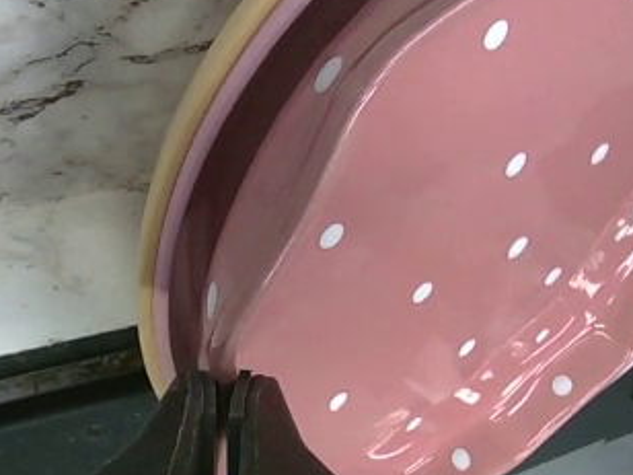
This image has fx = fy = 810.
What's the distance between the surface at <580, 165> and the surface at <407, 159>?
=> 6.9 centimetres
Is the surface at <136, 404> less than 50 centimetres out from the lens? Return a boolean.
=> true
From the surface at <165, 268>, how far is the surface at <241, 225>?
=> 2.6 centimetres
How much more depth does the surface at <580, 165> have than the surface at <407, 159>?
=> 4.8 centimetres
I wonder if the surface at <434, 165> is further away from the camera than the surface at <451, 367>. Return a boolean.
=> false
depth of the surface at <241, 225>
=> 14.2 centimetres
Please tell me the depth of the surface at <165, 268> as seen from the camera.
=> 16.0 centimetres
